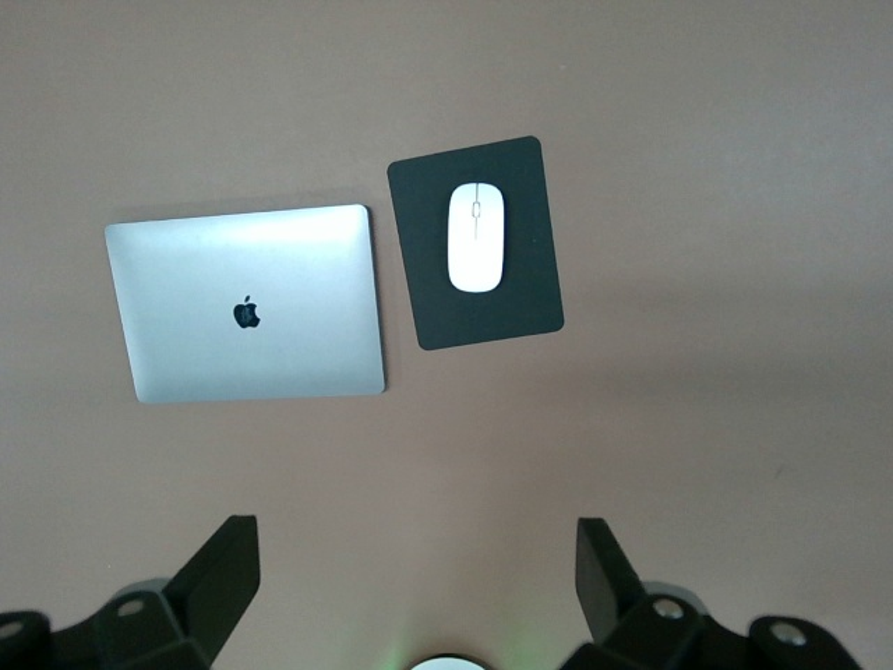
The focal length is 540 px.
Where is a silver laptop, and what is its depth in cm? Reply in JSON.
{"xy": [243, 306], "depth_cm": 60.9}
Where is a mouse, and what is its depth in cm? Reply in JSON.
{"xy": [476, 226], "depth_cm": 56.3}
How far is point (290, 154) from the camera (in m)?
0.58
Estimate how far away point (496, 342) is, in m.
0.61
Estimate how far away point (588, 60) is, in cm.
54.0
